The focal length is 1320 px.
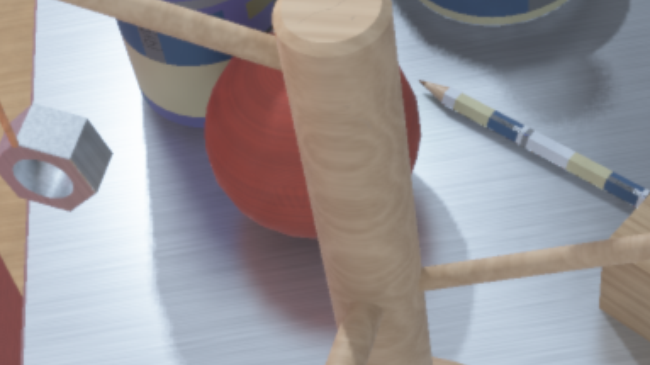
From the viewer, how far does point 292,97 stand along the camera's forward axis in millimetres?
280

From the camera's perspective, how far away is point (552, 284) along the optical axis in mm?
505

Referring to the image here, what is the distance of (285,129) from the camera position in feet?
1.553

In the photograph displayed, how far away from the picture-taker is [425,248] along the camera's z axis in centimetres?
52.1

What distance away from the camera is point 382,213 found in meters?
0.306

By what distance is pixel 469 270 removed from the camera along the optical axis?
1.091 feet

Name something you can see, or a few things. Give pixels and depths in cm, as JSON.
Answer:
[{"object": "pencil", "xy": [540, 145], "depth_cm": 53.4}]
